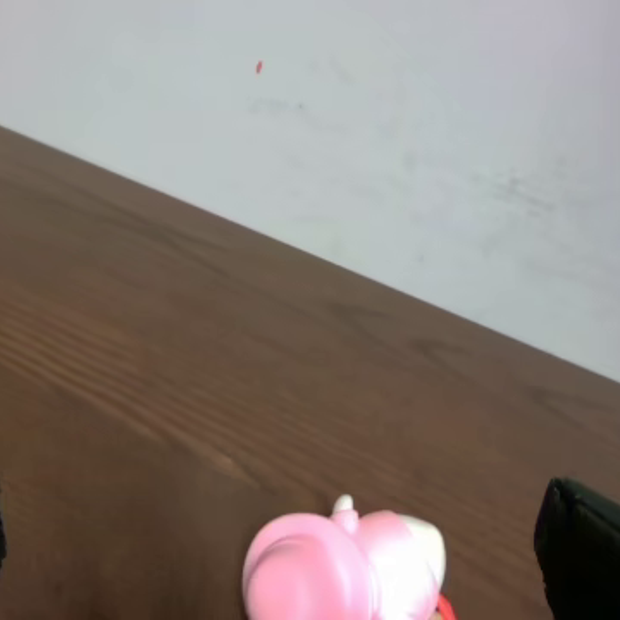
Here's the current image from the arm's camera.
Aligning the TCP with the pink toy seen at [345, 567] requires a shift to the right.
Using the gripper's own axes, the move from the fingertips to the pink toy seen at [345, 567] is 34 mm to the right, 117 mm down and 84 mm forward.
